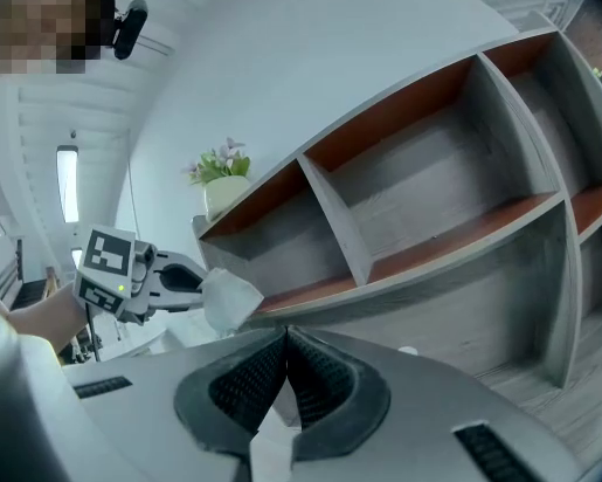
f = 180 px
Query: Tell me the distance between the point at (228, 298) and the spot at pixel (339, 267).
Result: 237 millimetres
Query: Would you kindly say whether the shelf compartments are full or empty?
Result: The shelf compartments in view look empty.
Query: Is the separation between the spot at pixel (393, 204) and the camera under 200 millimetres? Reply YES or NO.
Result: NO
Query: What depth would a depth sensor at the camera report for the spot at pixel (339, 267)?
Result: 372 millimetres
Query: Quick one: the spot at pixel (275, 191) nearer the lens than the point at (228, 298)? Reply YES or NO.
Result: NO
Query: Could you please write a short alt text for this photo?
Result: A tilted wide-angle view from a gripper shows a wooden shelving unit with a potted plant on it and another gripper holding something white.
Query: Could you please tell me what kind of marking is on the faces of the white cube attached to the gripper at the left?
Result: Black-and-white square fiducial markers
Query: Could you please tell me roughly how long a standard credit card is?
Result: About 8.6 centimetres
